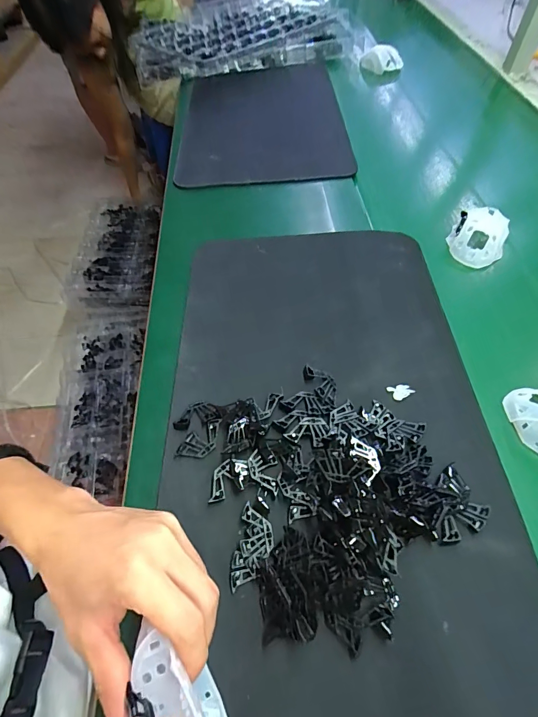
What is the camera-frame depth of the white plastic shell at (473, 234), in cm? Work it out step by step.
Edge pixels: (446, 238), (507, 238)
Physical span across the line of sight ≈ 8.1 cm
Span in the image = 507 - 446 = 61 px
Focal length ≈ 360 px
Distance from the camera = focal length * physical span / span in the image = 360 * 8.1 / 61 = 47.8 cm
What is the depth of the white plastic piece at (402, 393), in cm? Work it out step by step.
Edge pixels: (391, 395), (415, 390)
Physical span across the line of sight ≈ 2.4 cm
Span in the image = sqrt((415 - 391)^2 + (395 - 390)^2) = 25 px
Distance from the camera = focal length * physical span / span in the image = 360 * 2.4 / 25 = 34.6 cm
